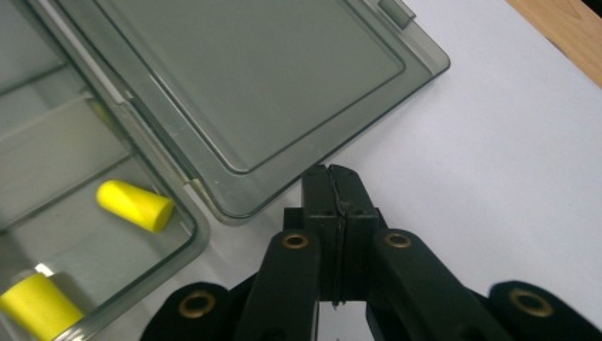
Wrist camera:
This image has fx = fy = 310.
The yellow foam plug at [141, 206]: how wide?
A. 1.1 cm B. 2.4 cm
A.

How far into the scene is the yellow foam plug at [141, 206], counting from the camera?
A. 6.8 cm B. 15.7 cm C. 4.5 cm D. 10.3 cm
D.

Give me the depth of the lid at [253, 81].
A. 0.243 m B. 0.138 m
B.

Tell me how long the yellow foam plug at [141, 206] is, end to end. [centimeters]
2.5 cm

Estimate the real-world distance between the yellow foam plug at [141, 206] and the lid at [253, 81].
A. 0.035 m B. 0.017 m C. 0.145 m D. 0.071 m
D.

